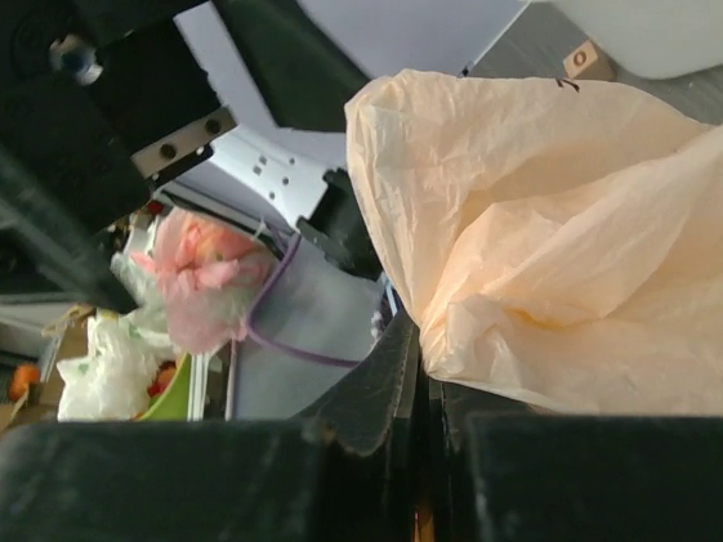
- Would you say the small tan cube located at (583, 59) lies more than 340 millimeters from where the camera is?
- Yes.
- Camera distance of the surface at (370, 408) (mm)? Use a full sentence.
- The depth of the surface at (370, 408) is 83 millimeters.
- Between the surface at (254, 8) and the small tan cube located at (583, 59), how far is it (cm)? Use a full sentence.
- The estimated distance from the surface at (254, 8) to the small tan cube located at (583, 59) is 37.8 centimeters.
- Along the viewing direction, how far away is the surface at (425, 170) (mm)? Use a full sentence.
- The surface at (425, 170) appears at a camera distance of 114 millimeters.
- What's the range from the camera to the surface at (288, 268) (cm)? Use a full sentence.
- The range from the camera to the surface at (288, 268) is 84.9 centimeters.
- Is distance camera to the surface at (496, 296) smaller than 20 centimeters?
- Yes.
